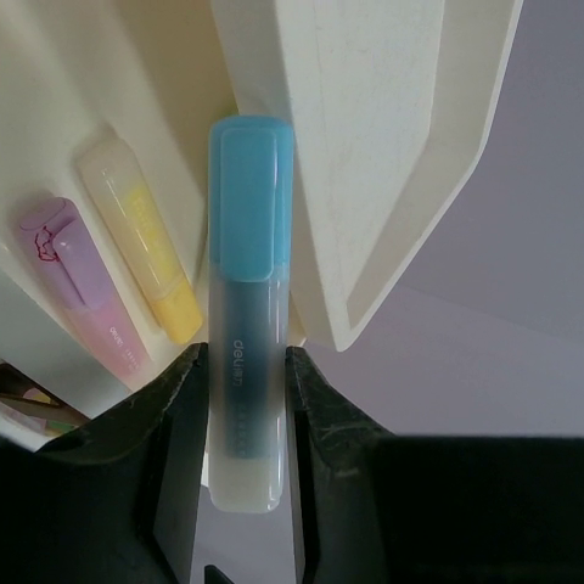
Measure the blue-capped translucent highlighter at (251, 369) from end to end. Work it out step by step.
Actual size: about 11.3 cm
Edge pixels: (251, 116), (251, 511)
Apparent size = 511 - 116 = 395 px
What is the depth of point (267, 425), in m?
0.14
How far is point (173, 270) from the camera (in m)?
0.24
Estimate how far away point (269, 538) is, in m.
0.74
